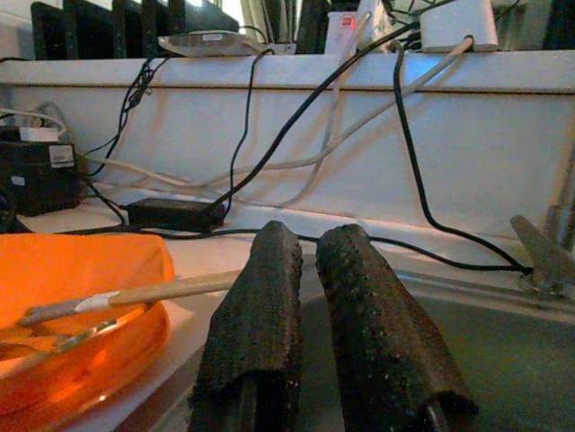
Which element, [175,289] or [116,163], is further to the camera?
[116,163]

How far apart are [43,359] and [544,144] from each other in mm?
447

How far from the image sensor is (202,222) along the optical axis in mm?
491

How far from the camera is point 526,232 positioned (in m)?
0.324

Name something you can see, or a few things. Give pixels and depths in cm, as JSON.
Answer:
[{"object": "wooden stick", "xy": [171, 289], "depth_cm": 16.8}]

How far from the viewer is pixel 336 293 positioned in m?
0.077

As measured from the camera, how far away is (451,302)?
351 millimetres

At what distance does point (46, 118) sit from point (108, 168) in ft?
0.500

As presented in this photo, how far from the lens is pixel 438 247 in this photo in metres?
0.421

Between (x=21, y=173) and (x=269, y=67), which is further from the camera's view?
(x=21, y=173)

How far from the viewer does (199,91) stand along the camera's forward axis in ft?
1.663

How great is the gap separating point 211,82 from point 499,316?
0.432 m

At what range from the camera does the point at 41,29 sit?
2.103 feet

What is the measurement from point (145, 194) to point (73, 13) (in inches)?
13.27

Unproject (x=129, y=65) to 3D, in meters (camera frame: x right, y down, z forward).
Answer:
(-0.232, -0.213, 0.522)

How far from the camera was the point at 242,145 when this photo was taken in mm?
488

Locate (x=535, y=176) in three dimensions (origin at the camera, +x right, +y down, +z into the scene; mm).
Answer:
(263, -37, 380)
